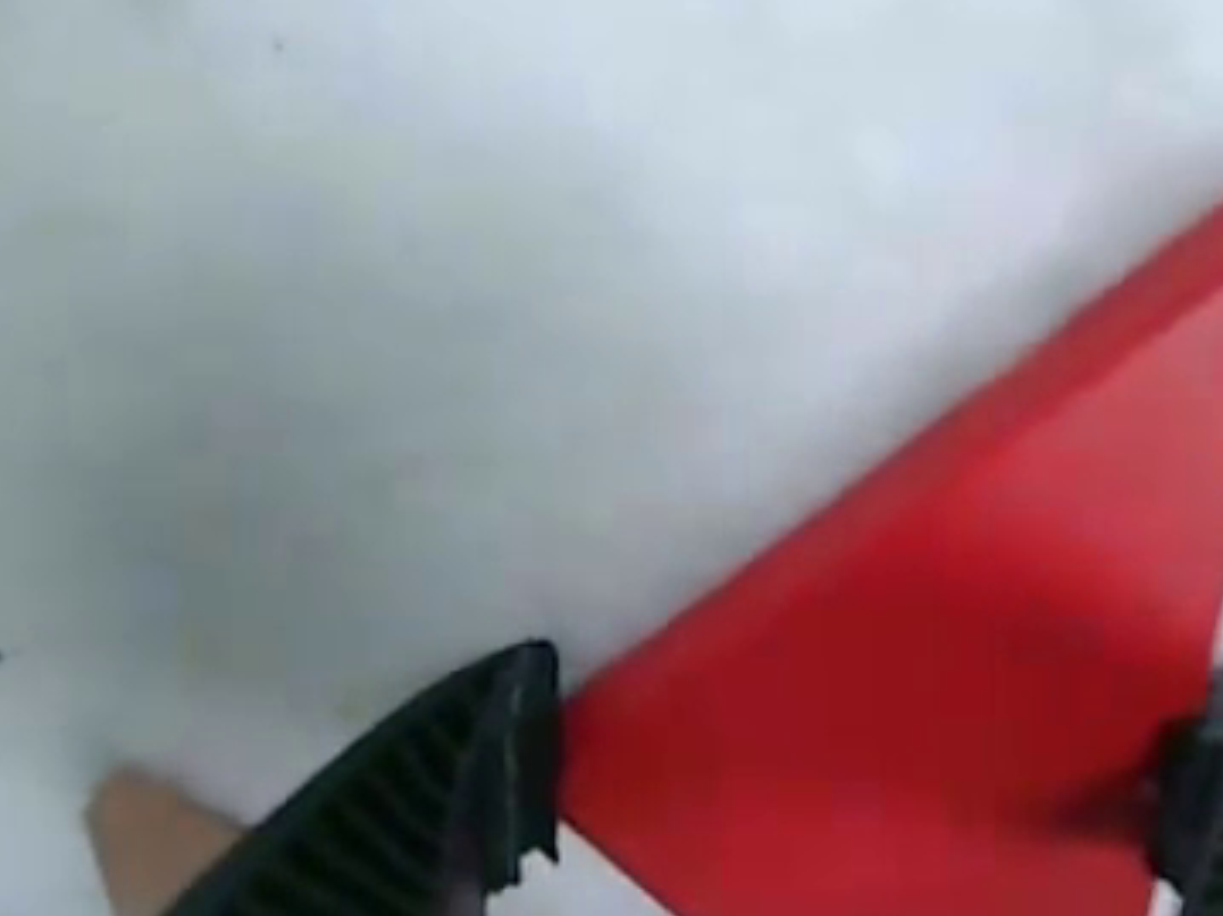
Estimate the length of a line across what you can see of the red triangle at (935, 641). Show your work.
Actual span ≈ 3.5 cm
Edges: (723, 587), (1192, 707)
Apparent span = √((1192 − 723)² + (707 − 587)²) = 484 px
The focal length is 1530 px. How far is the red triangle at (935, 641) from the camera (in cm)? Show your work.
Depth = focal length × actual span / apparent span = 1530 × 3.5 / 484 = 11.1 cm
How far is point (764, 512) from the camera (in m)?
0.11
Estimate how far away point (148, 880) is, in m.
0.13
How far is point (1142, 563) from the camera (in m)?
0.10
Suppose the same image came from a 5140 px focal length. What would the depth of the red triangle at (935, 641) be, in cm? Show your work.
Depth = focal length × actual span / apparent span = 5140 × 3.5 / 484 = 37.2 cm
